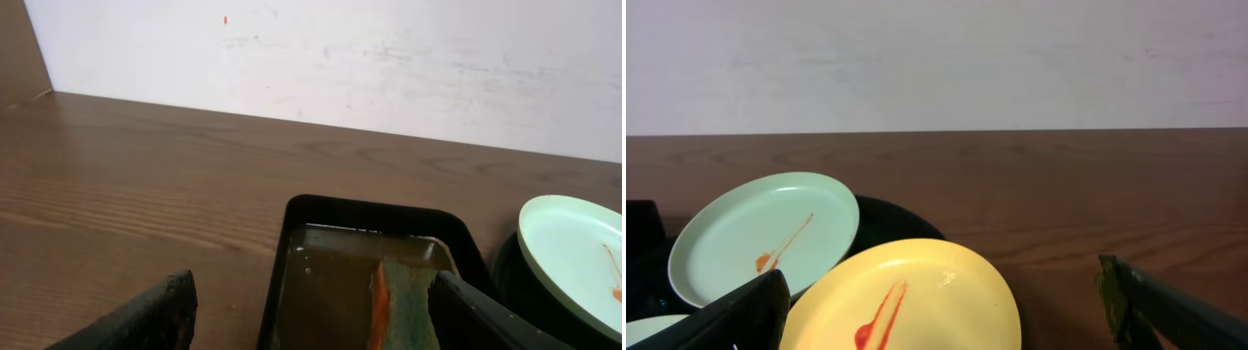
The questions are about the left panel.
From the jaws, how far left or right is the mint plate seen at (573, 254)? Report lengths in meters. right 0.280
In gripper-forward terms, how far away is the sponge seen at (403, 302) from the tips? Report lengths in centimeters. 11.0
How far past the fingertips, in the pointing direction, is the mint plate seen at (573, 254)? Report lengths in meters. 0.195
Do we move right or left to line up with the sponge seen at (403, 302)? right
